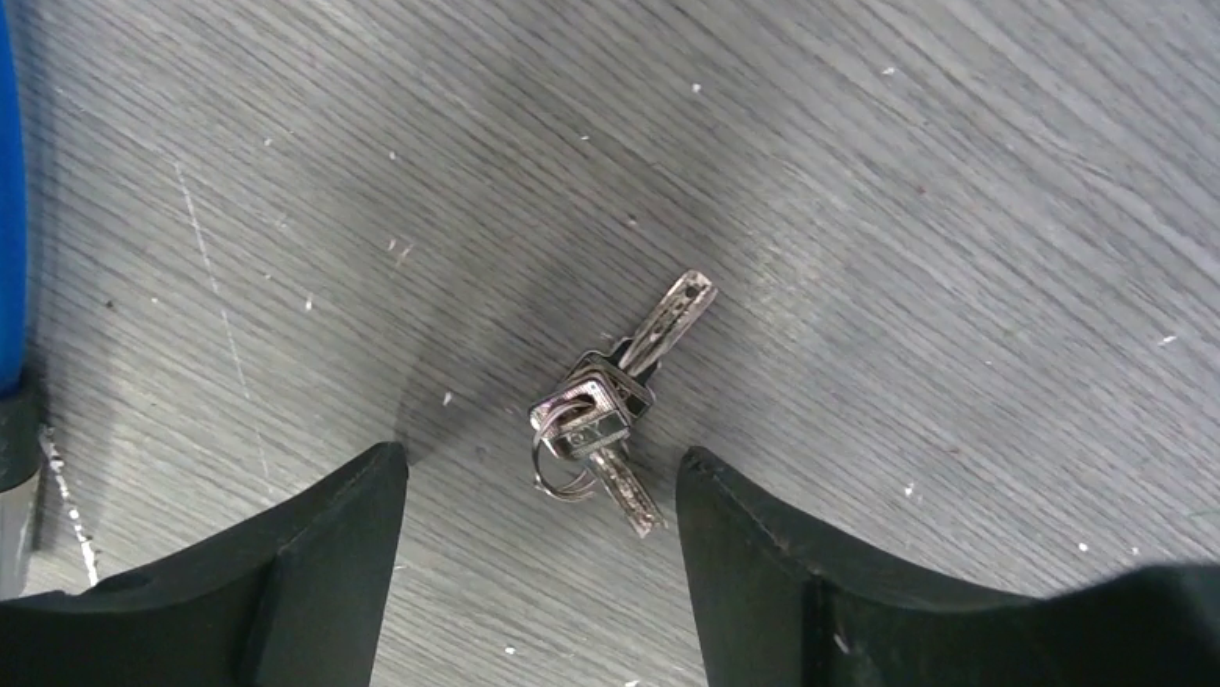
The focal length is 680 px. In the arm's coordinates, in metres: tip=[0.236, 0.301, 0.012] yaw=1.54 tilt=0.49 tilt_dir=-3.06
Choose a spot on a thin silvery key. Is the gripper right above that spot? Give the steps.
Thin silvery key: pixel (599, 399)
Going straight down, the gripper lands at: (535, 455)
Error right in the picture ~ 0.015 m
Error up in the picture ~ 0.015 m
Picture right, in the arm's axes = (cos(yaw), sin(yaw)) = (cos(1.54), sin(1.54)) = (0.031, 1.000)
Picture up, in the arm's axes = (-sin(yaw), cos(yaw)) = (-1.000, 0.031)
Move = error right * picture right + error up * picture up = 0.015 * (0.031, 1.000) + 0.015 * (-1.000, 0.031) = (-0.015, 0.015) m
Goal = tip + move = (0.236, 0.301) + (-0.015, 0.015) = (0.221, 0.316) m
Length of the move = sqrt((-0.015)**2 + 0.015**2) = 0.021 m
Lined up (within 0.02 m)? 0.021 >= 0.02, so no
